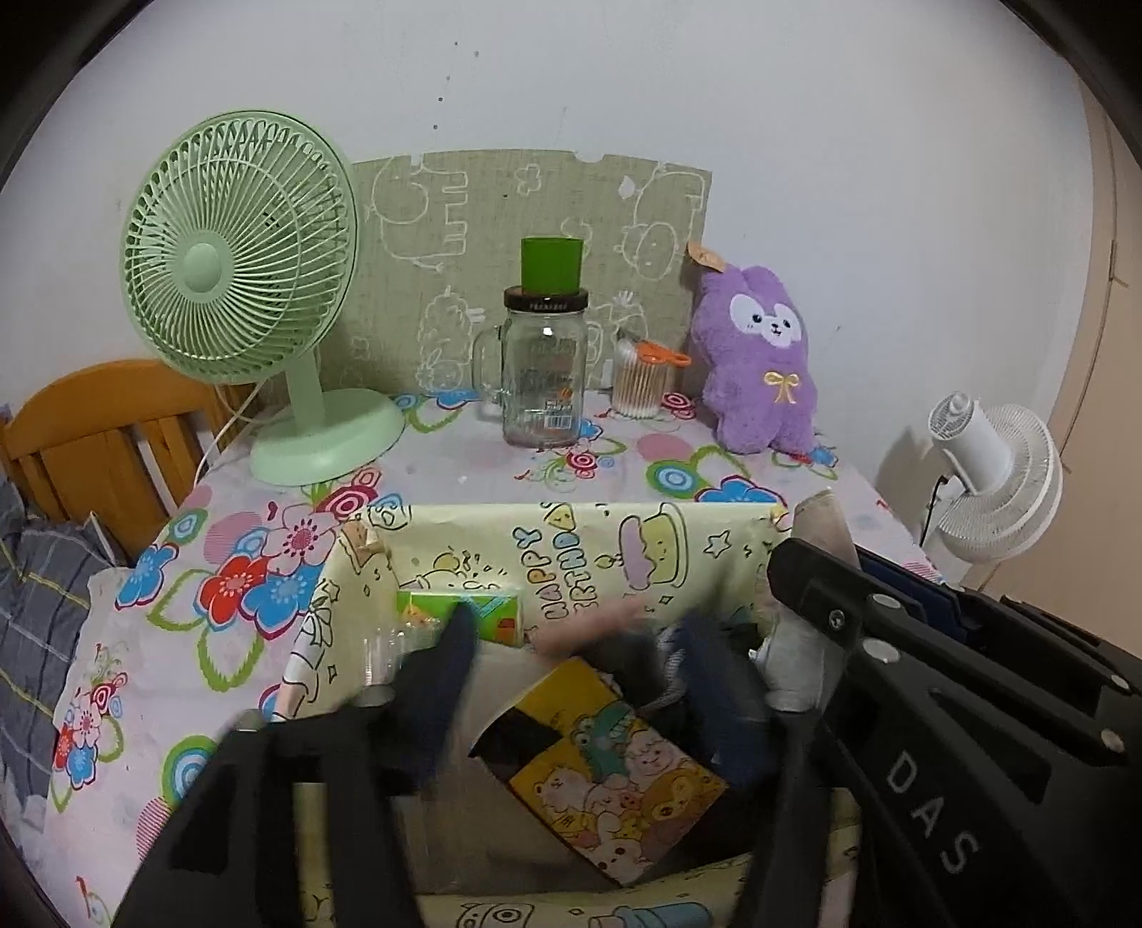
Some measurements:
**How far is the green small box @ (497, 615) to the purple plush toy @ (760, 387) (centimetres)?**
34.1

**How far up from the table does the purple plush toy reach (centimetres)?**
15.7

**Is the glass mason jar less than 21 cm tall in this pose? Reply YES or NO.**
YES.

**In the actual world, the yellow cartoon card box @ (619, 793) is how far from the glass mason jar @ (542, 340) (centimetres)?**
31.9

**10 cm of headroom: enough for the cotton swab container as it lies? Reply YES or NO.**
YES.

